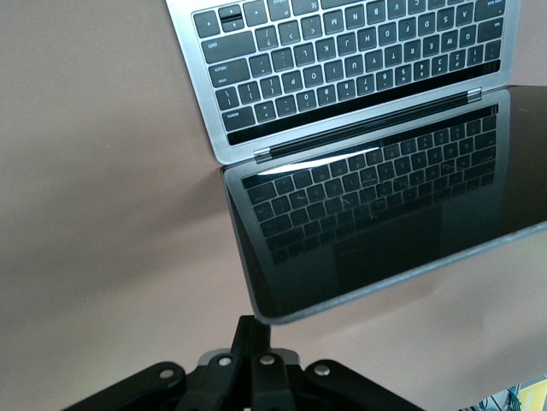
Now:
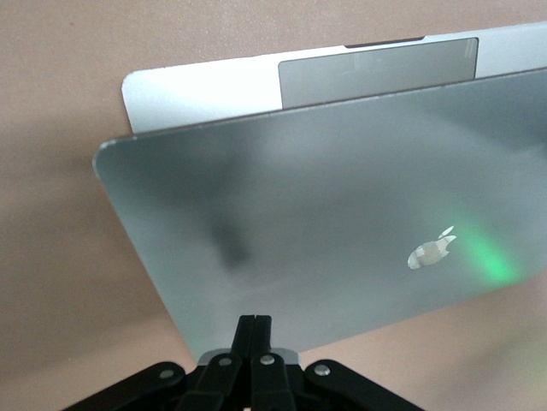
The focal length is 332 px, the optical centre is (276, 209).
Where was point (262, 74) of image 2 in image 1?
out of view
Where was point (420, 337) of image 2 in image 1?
hidden
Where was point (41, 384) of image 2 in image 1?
[89, 166]
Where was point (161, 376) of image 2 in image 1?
on the gripper
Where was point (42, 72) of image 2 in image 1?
out of view
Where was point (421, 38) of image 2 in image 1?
out of view
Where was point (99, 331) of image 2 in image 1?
[128, 118]
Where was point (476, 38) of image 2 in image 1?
out of view
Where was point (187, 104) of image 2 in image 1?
out of view
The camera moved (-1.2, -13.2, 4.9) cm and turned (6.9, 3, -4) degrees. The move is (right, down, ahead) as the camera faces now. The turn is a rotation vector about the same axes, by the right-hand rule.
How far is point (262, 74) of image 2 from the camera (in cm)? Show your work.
In image 1: out of view, so can't triangulate
Estimated depth ≈ 18.6 cm
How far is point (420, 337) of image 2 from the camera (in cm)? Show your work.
In image 1: hidden, so can't triangulate
Estimated depth ≈ 30.5 cm
